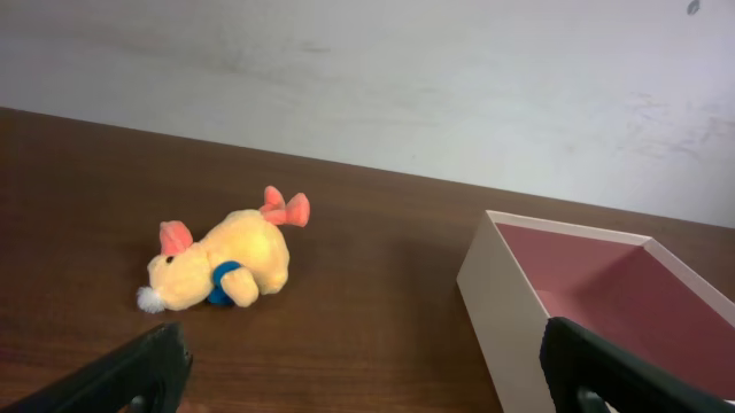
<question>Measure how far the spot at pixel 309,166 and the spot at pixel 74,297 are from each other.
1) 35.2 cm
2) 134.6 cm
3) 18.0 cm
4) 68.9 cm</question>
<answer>1) 35.2 cm</answer>
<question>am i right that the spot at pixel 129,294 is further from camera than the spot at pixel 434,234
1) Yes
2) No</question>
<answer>2) No</answer>
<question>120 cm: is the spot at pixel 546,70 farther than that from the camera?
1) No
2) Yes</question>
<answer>1) No</answer>
